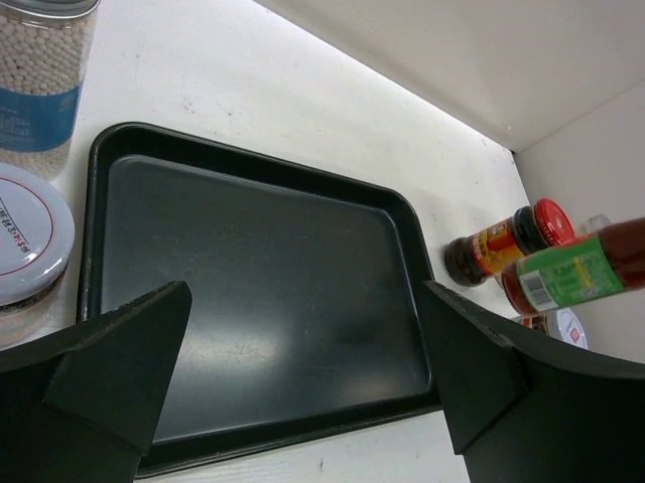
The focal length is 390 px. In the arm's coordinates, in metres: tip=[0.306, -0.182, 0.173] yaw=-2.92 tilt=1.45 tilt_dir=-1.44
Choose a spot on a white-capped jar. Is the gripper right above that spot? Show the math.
White-capped jar: pixel (36, 221)
Where the gripper would land: (165, 371)
Gap right in the image ≈ -0.092 m
Gap up in the image ≈ 0.032 m
Image right, in the arm's axes = (cos(yaw), sin(yaw)) = (cos(-2.92), sin(-2.92)) = (-0.976, -0.220)
Image up, in the arm's axes = (-sin(yaw), cos(yaw)) = (0.220, -0.976)
Move = gap right × image right + gap up × image up = -0.092 × (-0.976, -0.220) + 0.032 × (0.220, -0.976) = (0.097, -0.011) m
Goal = tip + move = (0.306, -0.182) + (0.097, -0.011) = (0.403, -0.193) m
Length of the move = √(0.097² + (-0.011)²) = 0.098 m
Lined up (within 0.02 m)? 0.098 ≥ 0.02, so no
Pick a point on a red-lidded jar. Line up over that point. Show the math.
Red-lidded jar: pixel (476, 257)
Where the gripper would land: (165, 371)
Gap right in the image ≈ 0.323 m
Gap up in the image ≈ 0.169 m
Image right, in the arm's axes = (cos(yaw), sin(yaw)) = (cos(-2.92), sin(-2.92)) = (-0.976, -0.220)
Image up, in the arm's axes = (-sin(yaw), cos(yaw)) = (0.220, -0.976)
Move = gap right × image right + gap up × image up = 0.323 × (-0.976, -0.220) + 0.169 × (0.220, -0.976) = (-0.278, -0.236) m
Goal = tip + move = (0.306, -0.182) + (-0.278, -0.236) = (0.028, -0.418) m
Length of the move = √((-0.278)² + (-0.236)²) = 0.365 m
Lined up before moving (within 0.02 m)? 0.365 ≥ 0.02, so no
